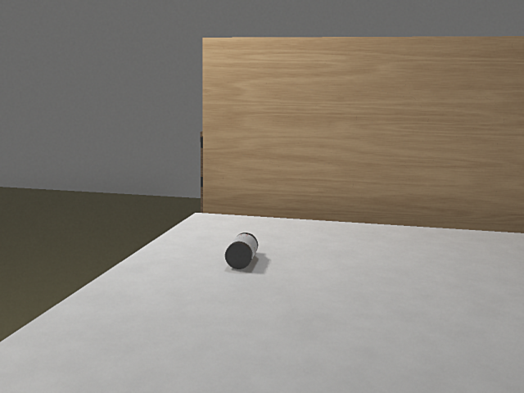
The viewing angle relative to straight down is 79 degrees.
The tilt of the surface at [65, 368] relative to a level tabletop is 0 degrees.
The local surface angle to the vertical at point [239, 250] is 0 degrees.
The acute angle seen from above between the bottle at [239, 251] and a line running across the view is 81 degrees.
